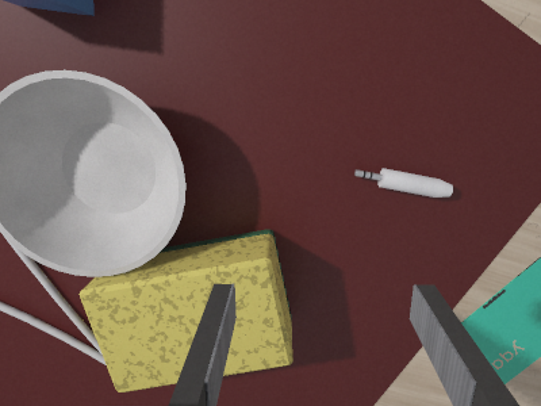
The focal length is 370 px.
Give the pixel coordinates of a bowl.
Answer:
(77, 173)

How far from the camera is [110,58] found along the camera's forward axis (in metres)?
0.178

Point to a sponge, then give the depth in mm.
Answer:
[173, 301], 168 mm

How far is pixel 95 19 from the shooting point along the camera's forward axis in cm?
17.4

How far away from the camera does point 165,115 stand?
0.185 m

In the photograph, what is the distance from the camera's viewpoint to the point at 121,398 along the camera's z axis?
234mm

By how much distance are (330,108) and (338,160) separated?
2.6 centimetres

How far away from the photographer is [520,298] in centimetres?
20.5

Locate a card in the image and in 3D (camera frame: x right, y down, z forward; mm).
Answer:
(528, 318), at (152, 68, 208)

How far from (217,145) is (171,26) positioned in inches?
2.28

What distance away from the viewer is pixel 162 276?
16.7 centimetres

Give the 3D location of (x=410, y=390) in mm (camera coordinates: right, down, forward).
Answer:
(88, 118, 226)

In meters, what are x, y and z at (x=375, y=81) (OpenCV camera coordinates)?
(0.051, -0.059, 0.176)

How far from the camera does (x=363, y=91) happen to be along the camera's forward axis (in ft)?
0.582

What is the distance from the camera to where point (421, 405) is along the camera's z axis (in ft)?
0.752

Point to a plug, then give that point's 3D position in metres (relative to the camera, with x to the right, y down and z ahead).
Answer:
[409,183], at (0.069, -0.010, 0.179)
